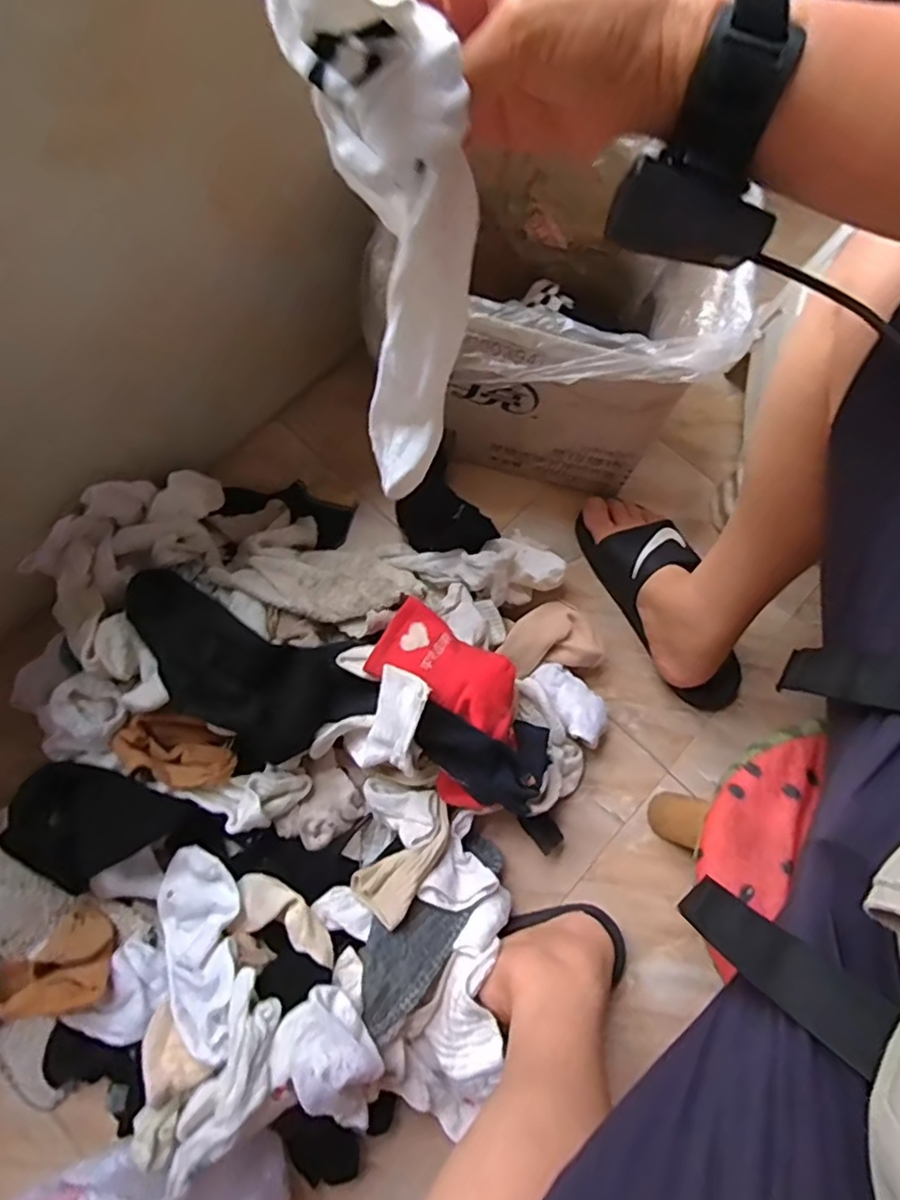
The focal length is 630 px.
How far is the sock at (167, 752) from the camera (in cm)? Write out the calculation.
Edge pixels: (118, 730), (233, 774)
Actual span ≈ 10.9 cm
Span in the image = √((233 - 118)² + (774 - 730)²) = 123 px
Depth = focal length · actual span / span in the image = 630 · 10.9 / 123 = 55.8 cm
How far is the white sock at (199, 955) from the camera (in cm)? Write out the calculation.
Edge pixels: (202, 849), (189, 1053)
Actual span ≈ 16.7 cm
Span in the image = √((202 - 189)² + (1053 - 849)²) = 204 px
Depth = focal length · actual span / span in the image = 630 · 16.7 / 204 = 51.6 cm
